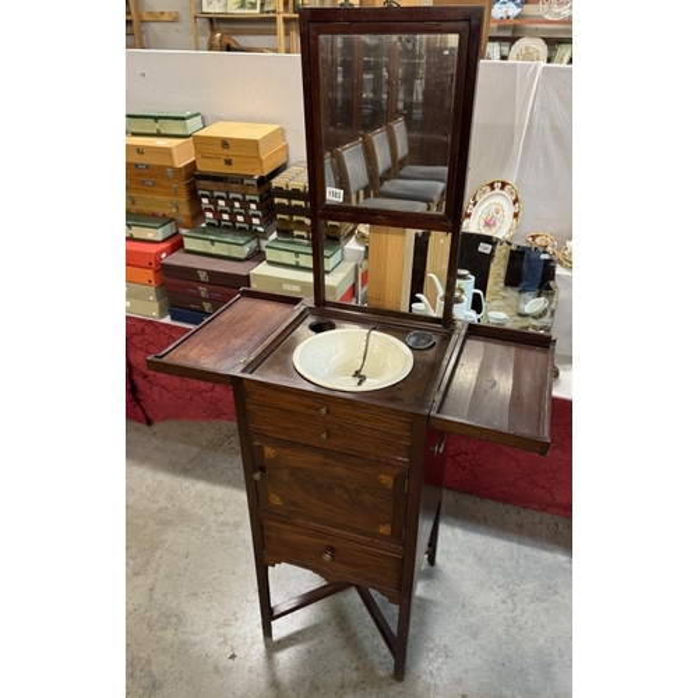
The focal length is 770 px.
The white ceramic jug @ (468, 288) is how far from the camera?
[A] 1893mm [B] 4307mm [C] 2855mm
[C]
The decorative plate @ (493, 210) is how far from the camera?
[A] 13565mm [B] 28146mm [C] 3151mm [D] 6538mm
[C]
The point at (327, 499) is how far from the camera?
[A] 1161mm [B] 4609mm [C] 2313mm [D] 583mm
[C]
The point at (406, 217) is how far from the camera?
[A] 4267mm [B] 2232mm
[B]
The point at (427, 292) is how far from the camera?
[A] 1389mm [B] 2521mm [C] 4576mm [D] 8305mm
[B]
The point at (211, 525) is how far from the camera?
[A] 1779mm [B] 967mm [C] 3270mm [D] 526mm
[C]
